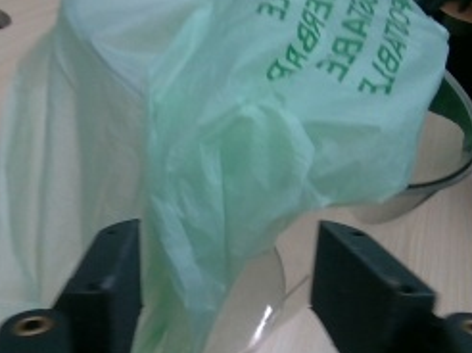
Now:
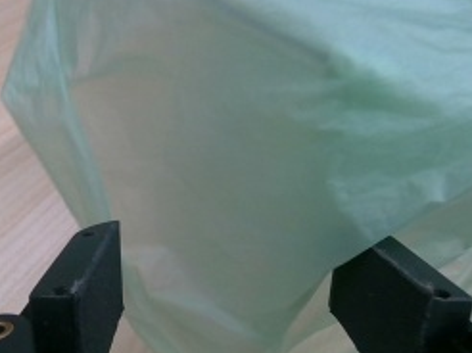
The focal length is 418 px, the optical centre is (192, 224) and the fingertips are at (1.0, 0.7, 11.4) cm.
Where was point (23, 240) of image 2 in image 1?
[9, 269]
